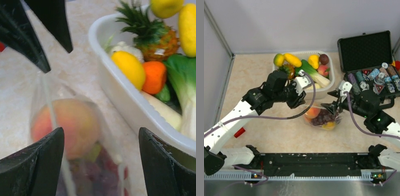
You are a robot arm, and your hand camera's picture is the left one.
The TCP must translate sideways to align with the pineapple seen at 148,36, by 98 millimetres to the right.
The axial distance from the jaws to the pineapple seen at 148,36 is 304 millimetres.
